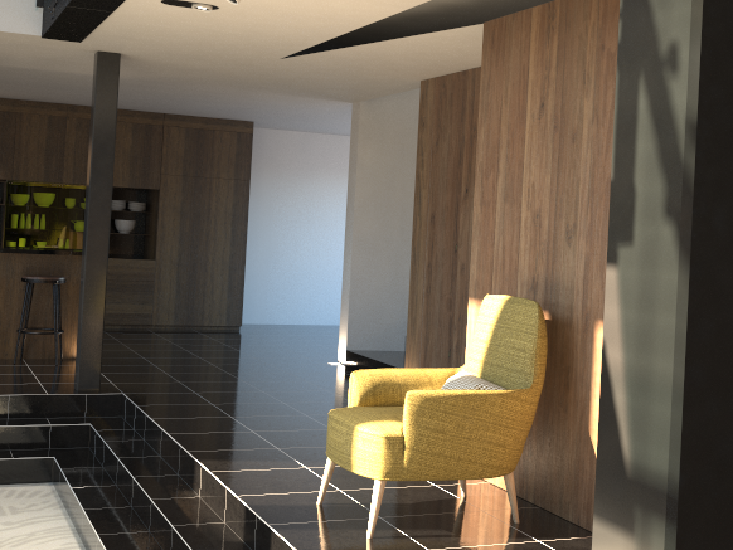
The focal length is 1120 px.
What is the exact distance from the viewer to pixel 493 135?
6.49 m

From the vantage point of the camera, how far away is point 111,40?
835 cm

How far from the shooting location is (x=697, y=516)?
1.40 meters

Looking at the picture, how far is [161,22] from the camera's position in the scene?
7.39 m

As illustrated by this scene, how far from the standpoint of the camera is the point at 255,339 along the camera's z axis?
13.6 m

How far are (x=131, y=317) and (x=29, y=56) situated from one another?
5.11 meters

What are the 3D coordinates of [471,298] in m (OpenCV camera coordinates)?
(0.63, 0.14, 6.68)

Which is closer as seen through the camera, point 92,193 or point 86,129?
point 92,193

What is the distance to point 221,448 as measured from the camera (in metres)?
7.05

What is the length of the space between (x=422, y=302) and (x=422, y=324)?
177mm

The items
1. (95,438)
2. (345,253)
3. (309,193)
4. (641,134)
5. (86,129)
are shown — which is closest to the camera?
(641,134)

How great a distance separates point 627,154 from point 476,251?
5162mm

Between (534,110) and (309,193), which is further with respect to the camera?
(309,193)

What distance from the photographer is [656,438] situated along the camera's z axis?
1.42 metres

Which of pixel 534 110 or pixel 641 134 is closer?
pixel 641 134

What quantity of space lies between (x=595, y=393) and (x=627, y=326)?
4049 millimetres

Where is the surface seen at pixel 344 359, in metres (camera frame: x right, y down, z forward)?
(-0.22, 0.86, 11.51)

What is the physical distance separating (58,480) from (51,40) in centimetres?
325

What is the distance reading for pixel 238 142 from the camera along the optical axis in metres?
14.4

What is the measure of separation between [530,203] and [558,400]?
3.58ft

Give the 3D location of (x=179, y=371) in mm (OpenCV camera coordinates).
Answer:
(-1698, 877, 10412)

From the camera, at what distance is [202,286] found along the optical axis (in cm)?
1432

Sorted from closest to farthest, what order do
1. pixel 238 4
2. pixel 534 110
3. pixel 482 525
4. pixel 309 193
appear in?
pixel 482 525, pixel 534 110, pixel 238 4, pixel 309 193
